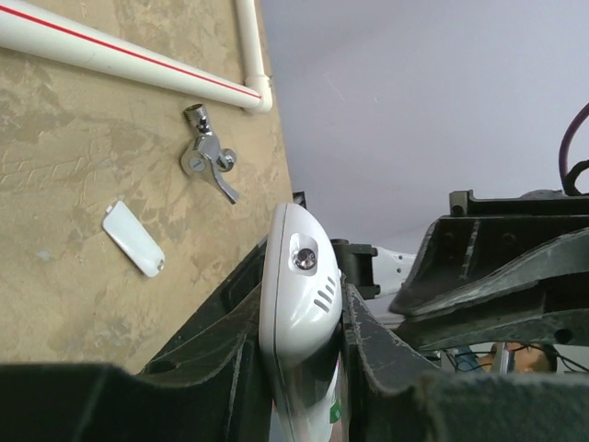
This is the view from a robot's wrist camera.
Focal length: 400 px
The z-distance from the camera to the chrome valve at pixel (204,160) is 373 millimeters.
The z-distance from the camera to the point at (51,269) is 236 millimeters.
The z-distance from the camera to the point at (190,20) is 421 millimeters.
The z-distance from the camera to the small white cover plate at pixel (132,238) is 300 millimeters.
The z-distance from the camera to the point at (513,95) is 654 millimeters.
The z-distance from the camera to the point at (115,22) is 309 millimeters.
